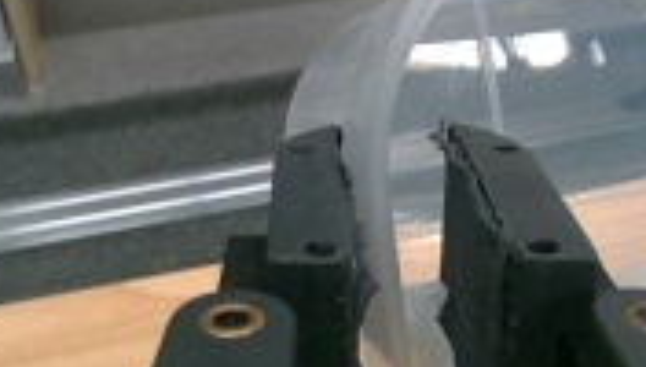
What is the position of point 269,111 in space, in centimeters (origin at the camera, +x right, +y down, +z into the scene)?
(-9.1, -12.3, 135.8)

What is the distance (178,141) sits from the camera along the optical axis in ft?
4.421

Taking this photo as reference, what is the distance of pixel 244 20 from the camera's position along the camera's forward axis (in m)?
1.556

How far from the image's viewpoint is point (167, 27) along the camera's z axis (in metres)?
1.586

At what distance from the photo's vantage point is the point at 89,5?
167.2 centimetres

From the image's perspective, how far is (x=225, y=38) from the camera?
1.524 metres

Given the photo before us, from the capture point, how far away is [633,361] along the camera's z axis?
0.223ft

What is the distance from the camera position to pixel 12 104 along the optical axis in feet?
4.485

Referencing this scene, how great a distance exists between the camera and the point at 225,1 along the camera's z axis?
1.610m

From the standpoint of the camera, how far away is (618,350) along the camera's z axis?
0.069 meters

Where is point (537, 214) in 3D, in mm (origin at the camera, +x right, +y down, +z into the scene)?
(23, 3, 87)

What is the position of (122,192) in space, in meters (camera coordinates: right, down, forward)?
(-0.316, 0.013, 1.259)
